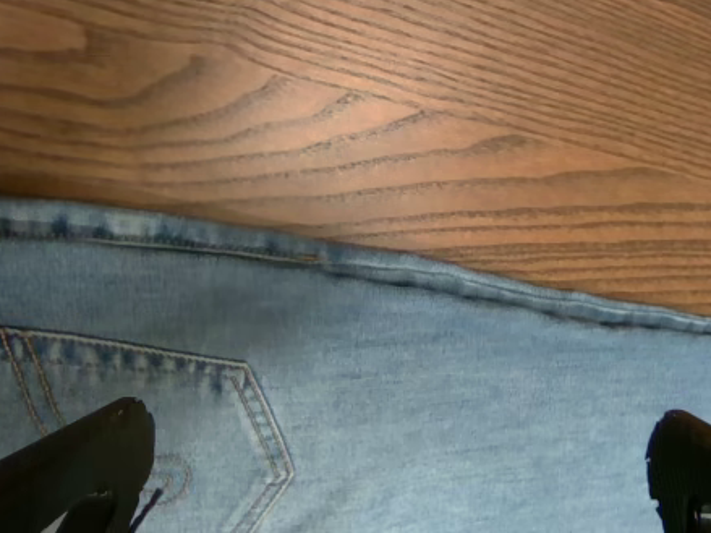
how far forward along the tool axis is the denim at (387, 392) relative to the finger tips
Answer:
0.127 metres
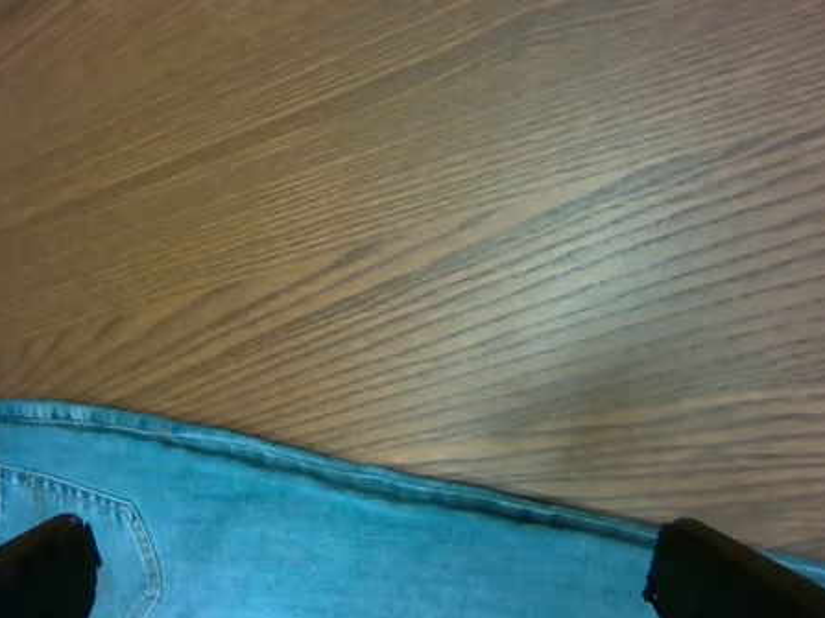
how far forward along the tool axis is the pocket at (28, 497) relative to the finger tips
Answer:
0.248 metres
